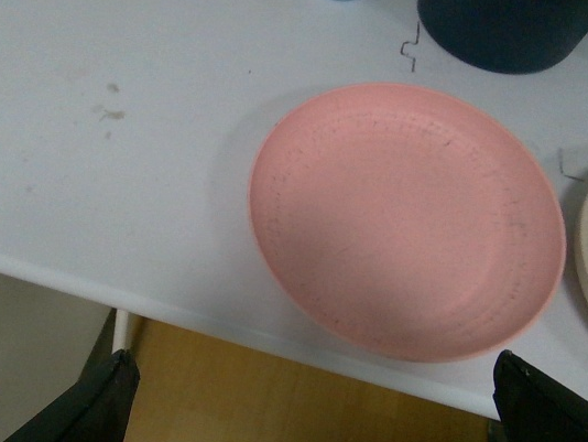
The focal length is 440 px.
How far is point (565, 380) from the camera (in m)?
0.29
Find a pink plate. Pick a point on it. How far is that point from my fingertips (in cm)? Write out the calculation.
Where the fingertips would meet: at (304, 353), depth ~ 10.2 cm
Pink plate: at (405, 217), depth ~ 33.7 cm
Ahead = object depth - fingertip depth = 33.7 - 10.2 = 23.5 cm
Right of the fingertips ~ 9.8 cm
Down from the fingertips ~ -5.5 cm
Total distance = sqrt(ahead**2 + right**2 + down**2) = sqrt(23.5**2 + 9.8**2 + (-5.5)**2) = 26.0 cm
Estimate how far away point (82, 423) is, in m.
0.08
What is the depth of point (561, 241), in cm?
29.9
